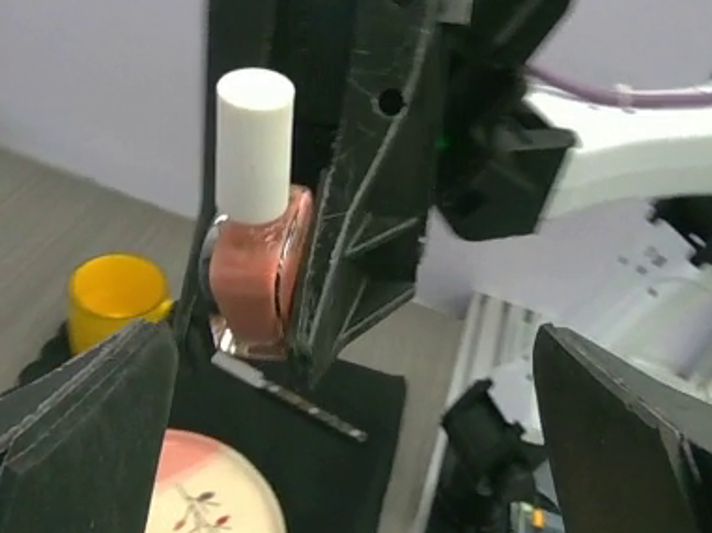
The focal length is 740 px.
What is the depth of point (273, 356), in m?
0.180
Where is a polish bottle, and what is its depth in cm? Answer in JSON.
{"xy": [262, 229], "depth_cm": 16.6}
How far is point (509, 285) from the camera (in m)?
0.922
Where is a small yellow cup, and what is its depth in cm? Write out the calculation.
Pixel: (116, 288)
Opposite edges: (70, 312), (164, 274)
Span in the image = sqrt((164 - 70)^2 + (312 - 274)^2) = 101 px
True span ≈ 9.0 cm
Distance = focal length * true span / span in the image = 740 * 9.0 / 101 = 65.9 cm
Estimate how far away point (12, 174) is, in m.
0.902
